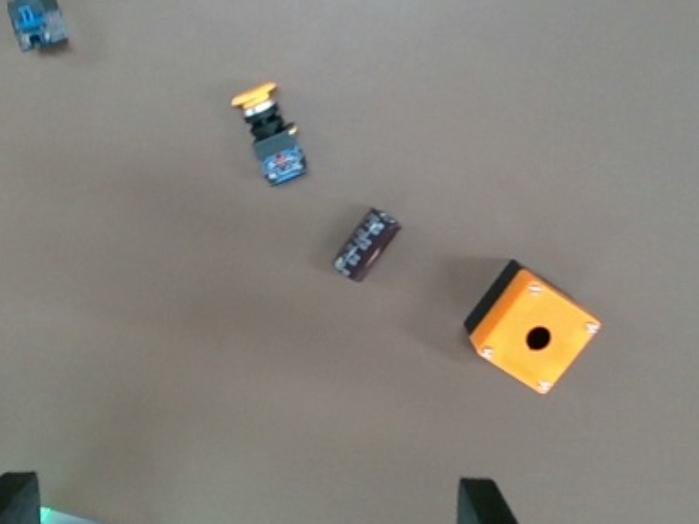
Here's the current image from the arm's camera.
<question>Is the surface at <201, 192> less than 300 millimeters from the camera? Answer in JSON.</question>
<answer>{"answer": false}</answer>
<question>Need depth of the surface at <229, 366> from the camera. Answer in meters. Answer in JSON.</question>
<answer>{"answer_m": 0.666}</answer>
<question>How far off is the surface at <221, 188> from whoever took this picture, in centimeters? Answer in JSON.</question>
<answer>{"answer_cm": 61.7}</answer>
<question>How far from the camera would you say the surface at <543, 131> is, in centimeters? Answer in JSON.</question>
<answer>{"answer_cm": 61.7}</answer>
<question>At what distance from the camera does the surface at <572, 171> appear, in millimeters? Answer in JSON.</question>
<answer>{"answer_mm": 628}</answer>
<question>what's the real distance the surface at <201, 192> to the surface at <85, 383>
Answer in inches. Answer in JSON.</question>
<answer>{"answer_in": 8.6}</answer>
